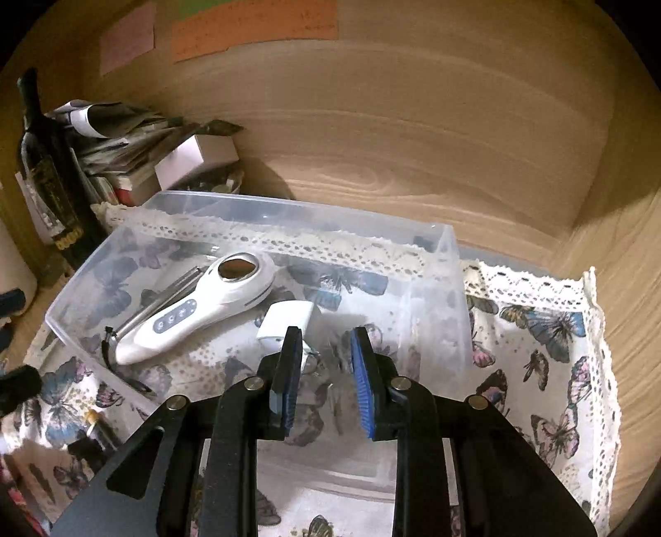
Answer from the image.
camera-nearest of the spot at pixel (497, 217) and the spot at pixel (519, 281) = The spot at pixel (519, 281)
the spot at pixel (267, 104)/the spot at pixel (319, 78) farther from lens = The spot at pixel (267, 104)
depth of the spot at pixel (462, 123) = 190 mm
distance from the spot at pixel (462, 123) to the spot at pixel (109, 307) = 392 mm
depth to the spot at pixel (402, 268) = 227 mm
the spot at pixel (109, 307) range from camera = 185 mm
